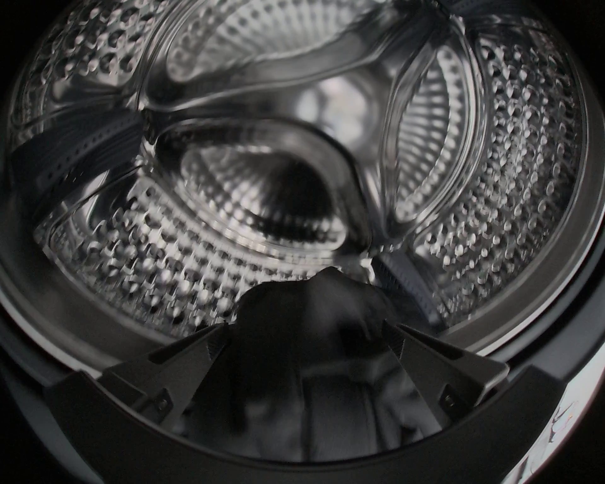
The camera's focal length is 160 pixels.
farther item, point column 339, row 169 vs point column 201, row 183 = Point column 201, row 183
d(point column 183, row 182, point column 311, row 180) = 0.19 m
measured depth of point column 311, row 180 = 0.21 m
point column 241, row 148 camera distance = 0.18 m
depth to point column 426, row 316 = 0.16 m
